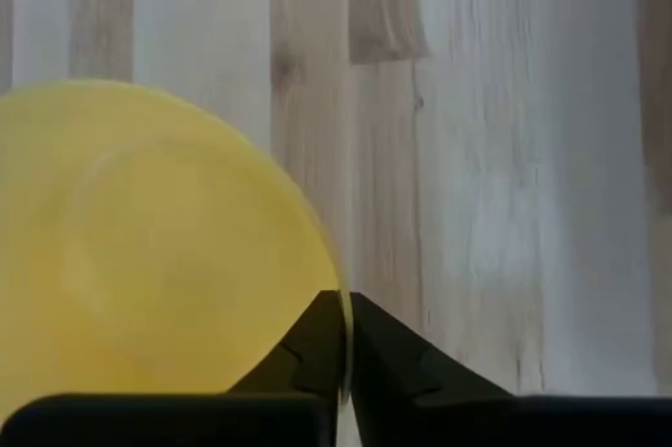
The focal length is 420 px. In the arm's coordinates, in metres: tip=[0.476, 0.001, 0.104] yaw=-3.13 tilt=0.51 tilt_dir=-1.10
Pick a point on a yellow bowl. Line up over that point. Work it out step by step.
Yellow bowl: pixel (113, 252)
Where the gripper would land: (376, 292)
Gap right in the picture ≈ -0.080 m
Gap up in the picture ≈ 0.016 m
Picture right, in the arm's axes = (cos(yaw), sin(yaw)) = (cos(-3.13), sin(-3.13)) = (-1.000, -0.012)
Picture up, in the arm's axes = (-sin(yaw), cos(yaw)) = (0.012, -1.000)
Move = gap right * picture right + gap up * picture up = -0.080 * (-1.000, -0.012) + 0.016 * (0.012, -1.000) = (0.080, -0.015) m
Goal = tip + move = (0.476, 0.001) + (0.080, -0.015) = (0.556, -0.014) m
Length of the move = sqrt(0.080^2 + (-0.015)^2) = 0.081 m
Lined up before moving (within 0.02 m)? 0.081 >= 0.02, so no
